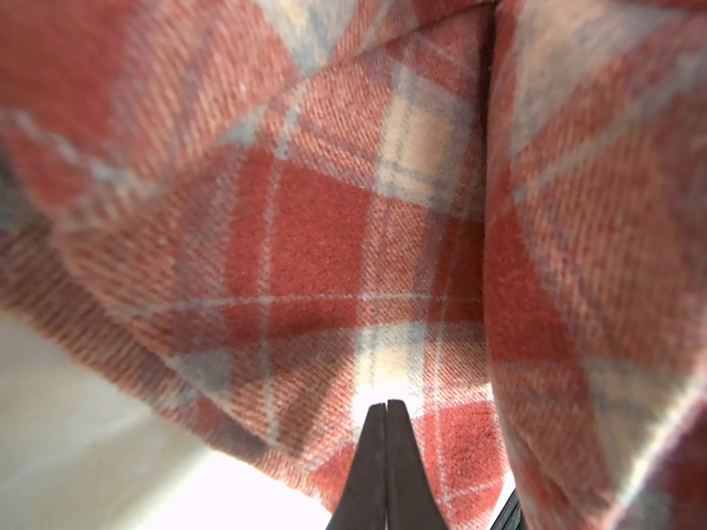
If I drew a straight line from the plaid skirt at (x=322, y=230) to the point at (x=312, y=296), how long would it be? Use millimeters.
Estimated: 20 mm.
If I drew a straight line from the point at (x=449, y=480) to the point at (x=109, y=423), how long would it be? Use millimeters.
Estimated: 128 mm.
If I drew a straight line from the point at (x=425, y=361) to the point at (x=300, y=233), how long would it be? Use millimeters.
Estimated: 71 mm.
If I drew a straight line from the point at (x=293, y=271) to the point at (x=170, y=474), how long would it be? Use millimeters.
Estimated: 64 mm.
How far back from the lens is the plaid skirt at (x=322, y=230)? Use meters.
The depth is 0.092 m.
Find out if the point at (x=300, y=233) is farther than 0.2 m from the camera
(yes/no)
no
